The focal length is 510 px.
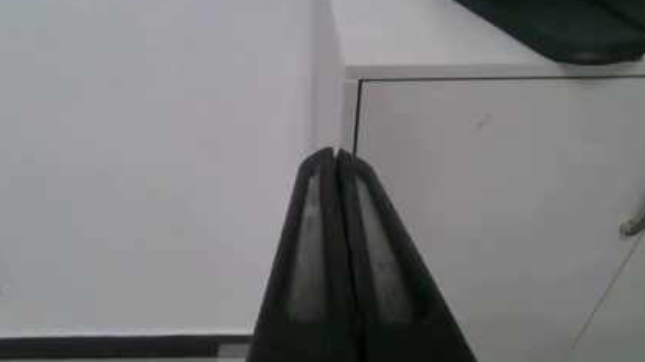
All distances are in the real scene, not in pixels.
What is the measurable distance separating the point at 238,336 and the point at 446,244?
569 mm

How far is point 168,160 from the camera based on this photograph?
2.024 feet

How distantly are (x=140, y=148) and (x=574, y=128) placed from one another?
47.2cm

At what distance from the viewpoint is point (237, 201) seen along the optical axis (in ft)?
2.17

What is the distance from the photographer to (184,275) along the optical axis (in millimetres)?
749

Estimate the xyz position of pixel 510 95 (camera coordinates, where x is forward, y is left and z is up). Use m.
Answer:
(0.298, -0.108, 0.049)

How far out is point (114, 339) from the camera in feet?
2.69

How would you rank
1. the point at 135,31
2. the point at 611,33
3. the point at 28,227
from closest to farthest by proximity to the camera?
the point at 611,33 → the point at 135,31 → the point at 28,227

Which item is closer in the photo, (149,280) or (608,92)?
(608,92)

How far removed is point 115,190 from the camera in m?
0.64

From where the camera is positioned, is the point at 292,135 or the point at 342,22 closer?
the point at 342,22

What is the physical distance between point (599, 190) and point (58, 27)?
0.51 metres

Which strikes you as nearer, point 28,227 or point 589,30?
point 589,30

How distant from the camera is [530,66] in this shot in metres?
0.29

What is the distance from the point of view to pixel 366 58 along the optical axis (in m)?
0.28

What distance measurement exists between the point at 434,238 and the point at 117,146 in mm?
411

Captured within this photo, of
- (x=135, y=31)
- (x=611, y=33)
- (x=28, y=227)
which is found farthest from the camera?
(x=28, y=227)

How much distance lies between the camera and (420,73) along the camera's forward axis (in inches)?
11.07

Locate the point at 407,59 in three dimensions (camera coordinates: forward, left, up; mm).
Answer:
(279, -46, 66)

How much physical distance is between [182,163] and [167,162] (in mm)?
19

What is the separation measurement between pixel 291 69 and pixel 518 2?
0.910ft

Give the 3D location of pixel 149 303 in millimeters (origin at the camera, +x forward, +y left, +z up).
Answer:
(786, 276, -196)

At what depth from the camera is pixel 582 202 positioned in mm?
361
